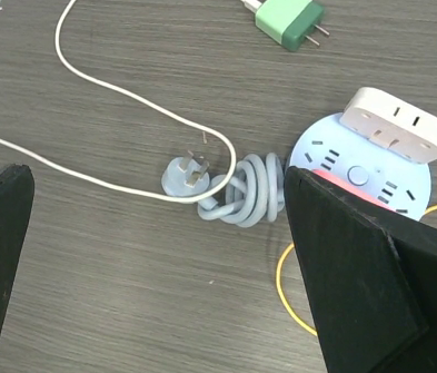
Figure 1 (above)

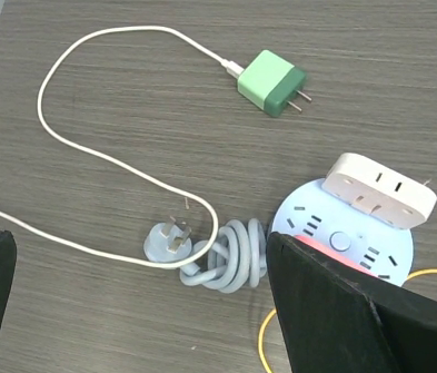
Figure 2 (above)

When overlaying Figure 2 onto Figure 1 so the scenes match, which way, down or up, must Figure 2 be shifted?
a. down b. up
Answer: b
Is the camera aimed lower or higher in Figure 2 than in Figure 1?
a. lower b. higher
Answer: b
